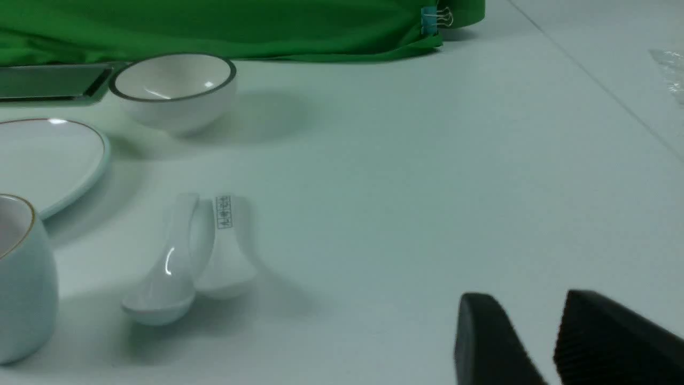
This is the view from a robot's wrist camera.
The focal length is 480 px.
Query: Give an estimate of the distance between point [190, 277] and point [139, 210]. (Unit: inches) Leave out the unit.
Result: 3.7
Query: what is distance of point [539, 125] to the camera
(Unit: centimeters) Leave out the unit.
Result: 47.2
